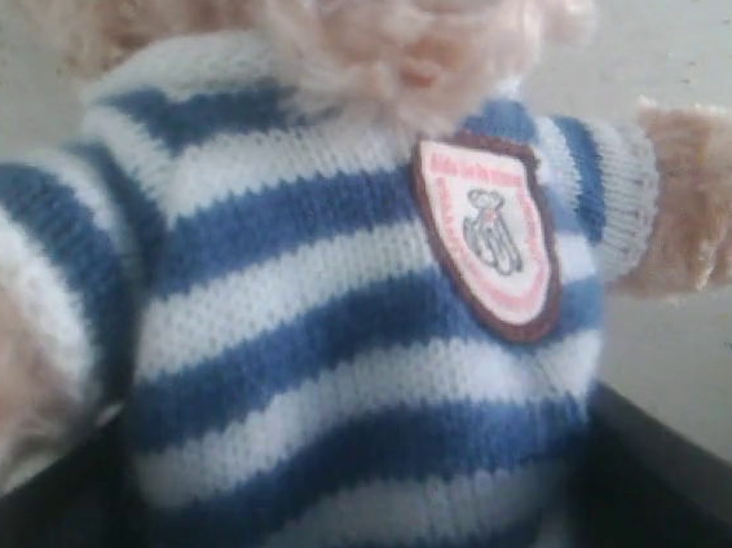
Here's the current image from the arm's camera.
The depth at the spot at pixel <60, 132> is 18 cm.
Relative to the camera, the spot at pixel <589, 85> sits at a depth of 21 cm.
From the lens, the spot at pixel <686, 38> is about 22 cm away.
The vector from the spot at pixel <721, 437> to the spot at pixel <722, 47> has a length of 13 cm.
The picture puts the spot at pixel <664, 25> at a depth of 22 cm.
